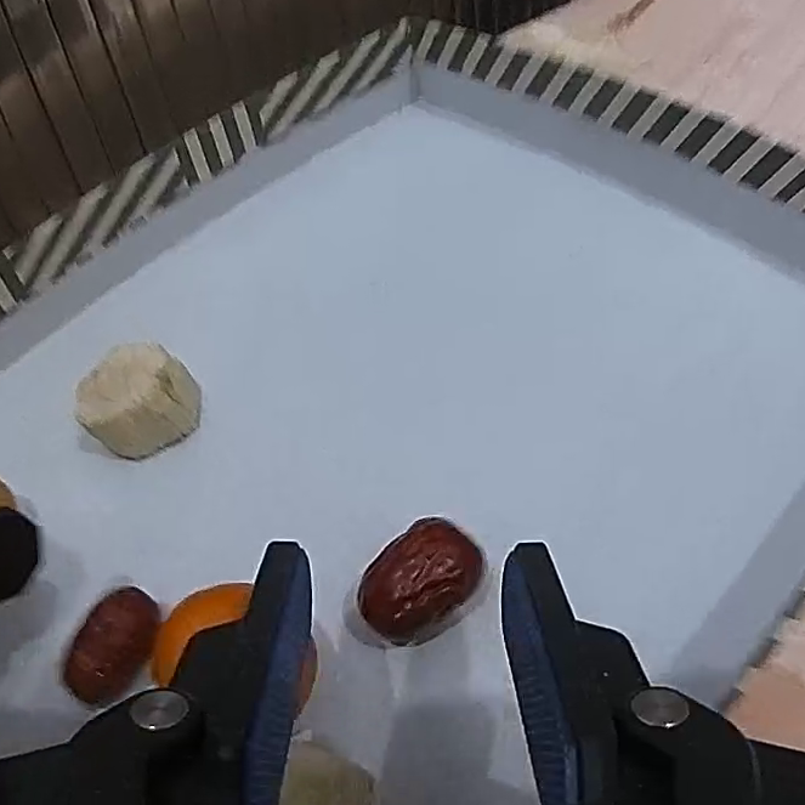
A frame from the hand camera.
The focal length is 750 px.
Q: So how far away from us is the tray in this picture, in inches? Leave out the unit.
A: 9
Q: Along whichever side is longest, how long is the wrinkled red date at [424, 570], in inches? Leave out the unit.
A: 1
